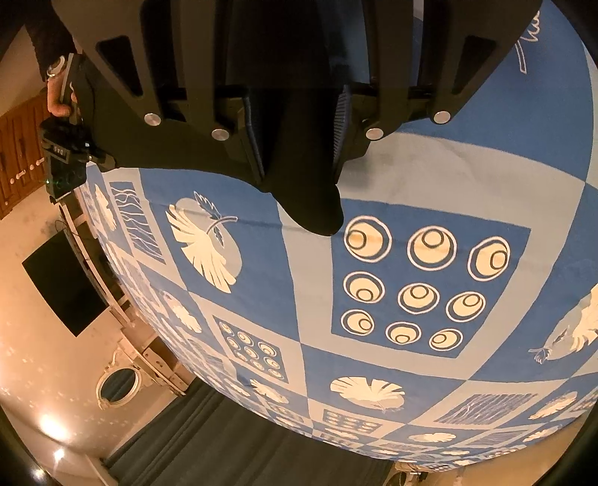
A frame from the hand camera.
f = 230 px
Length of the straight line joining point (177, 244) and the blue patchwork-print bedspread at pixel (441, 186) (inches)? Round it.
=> 13 inches
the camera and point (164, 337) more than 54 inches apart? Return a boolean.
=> false
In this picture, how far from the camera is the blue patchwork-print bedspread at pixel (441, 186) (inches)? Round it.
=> 5 inches
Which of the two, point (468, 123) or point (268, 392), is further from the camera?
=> point (268, 392)
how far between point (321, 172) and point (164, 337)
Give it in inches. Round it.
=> 51 inches
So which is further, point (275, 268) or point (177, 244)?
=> point (177, 244)
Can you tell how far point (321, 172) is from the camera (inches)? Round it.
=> 4 inches
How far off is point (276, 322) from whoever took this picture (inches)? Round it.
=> 11 inches
